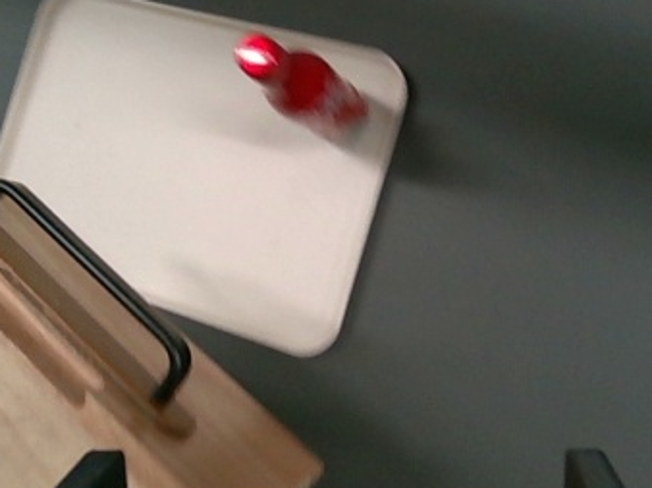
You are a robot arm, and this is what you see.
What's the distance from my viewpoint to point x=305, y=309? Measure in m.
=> 0.657 metres
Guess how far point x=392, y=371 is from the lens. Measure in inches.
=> 25.0 inches
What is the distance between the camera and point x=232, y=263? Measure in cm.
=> 67.8 centimetres
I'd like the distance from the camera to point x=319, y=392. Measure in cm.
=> 65.1 centimetres
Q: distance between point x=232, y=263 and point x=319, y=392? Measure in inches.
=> 5.4 inches
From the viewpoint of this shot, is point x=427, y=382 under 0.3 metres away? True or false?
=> False
